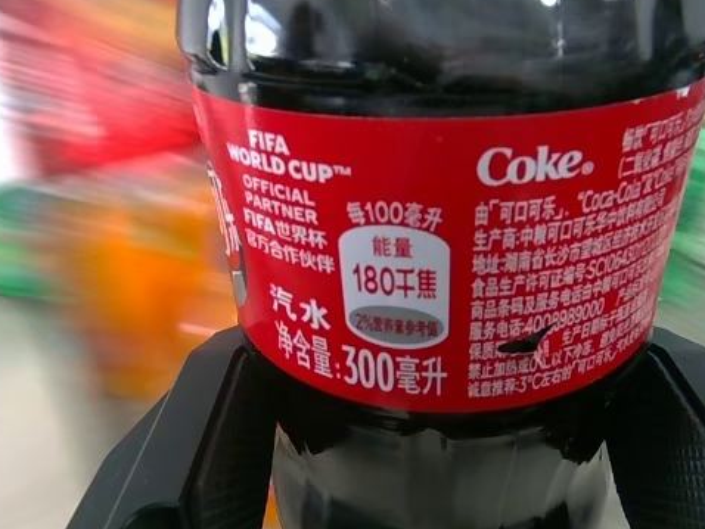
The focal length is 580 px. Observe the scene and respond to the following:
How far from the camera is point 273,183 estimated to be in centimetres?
5.9

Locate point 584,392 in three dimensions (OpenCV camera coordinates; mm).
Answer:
(27, 15, 67)

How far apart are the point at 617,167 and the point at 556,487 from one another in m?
0.043

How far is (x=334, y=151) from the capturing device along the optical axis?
5.4 centimetres

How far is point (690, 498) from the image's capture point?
62 mm

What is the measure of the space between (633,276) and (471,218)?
0.070 ft

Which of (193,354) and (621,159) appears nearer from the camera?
(621,159)

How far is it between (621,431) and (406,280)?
45 mm

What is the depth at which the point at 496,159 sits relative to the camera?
0.051 m

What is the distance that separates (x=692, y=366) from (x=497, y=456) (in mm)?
28

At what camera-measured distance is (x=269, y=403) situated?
0.257ft

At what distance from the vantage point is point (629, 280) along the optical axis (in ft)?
0.200

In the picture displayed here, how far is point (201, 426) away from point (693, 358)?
0.202 feet

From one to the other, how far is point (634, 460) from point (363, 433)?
0.123 ft

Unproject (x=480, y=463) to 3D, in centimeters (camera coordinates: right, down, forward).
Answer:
(1.5, 2.3, 6.7)

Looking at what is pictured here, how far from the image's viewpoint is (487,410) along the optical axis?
0.206ft

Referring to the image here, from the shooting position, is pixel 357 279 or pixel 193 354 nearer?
pixel 357 279

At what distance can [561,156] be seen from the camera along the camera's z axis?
5.2 centimetres

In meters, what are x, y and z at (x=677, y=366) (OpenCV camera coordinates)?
(0.041, 0.013, 0.071)

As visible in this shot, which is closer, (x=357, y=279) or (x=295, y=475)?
(x=357, y=279)

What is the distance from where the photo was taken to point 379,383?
0.205ft
